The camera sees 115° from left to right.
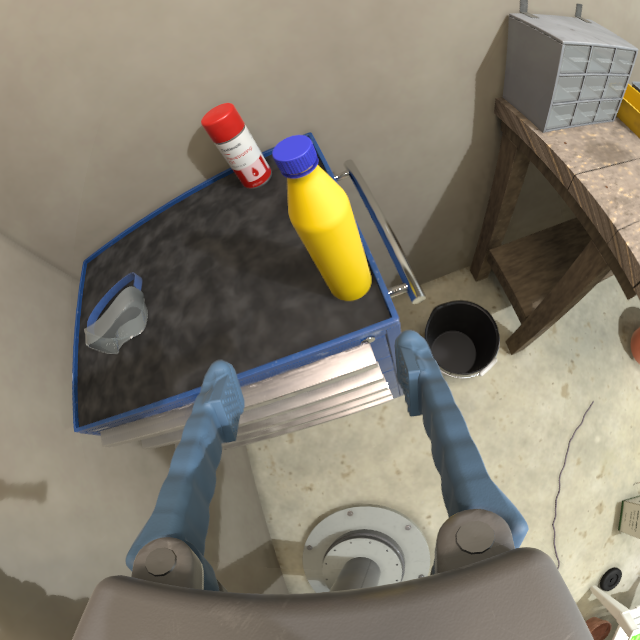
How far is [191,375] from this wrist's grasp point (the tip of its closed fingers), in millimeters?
370

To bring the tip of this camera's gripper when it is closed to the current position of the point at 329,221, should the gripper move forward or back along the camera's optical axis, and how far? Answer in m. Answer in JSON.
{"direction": "forward", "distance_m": 0.109}

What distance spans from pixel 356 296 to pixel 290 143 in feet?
0.79

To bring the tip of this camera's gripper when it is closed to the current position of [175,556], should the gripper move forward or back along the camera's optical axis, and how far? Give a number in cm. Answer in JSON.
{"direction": "back", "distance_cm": 11.6}

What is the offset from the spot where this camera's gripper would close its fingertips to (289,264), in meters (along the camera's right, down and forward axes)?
(-0.046, -0.118, 0.322)

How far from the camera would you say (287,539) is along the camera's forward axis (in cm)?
118.7

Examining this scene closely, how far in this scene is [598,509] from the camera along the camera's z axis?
83.4 cm

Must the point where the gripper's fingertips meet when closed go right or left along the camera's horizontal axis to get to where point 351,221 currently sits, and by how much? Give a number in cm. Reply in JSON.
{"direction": "right", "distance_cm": 3.4}

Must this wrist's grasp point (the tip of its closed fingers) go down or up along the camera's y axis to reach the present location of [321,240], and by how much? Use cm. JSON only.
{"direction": "up", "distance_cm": 10.8}

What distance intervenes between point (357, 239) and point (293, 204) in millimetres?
93

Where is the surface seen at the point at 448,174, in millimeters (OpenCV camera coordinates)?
(377, -426, 812)

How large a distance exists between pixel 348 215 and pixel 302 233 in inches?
1.90

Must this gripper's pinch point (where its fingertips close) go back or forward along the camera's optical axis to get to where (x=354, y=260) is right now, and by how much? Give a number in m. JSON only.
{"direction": "forward", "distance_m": 0.182}

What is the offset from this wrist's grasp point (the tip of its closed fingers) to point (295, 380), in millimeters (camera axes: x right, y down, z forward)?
(-34, 60, 288)

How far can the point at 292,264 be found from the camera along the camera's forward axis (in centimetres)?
49.5

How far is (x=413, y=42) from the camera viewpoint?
1.426ft

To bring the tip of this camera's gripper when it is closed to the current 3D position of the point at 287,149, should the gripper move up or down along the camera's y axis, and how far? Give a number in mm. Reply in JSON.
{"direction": "up", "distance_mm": 167}

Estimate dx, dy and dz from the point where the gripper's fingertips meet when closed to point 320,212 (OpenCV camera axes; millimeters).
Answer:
(2, -126, 100)

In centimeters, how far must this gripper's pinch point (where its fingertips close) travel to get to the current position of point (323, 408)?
54.2

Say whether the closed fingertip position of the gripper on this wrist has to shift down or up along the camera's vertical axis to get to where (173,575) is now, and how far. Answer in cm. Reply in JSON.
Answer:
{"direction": "down", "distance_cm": 3.2}
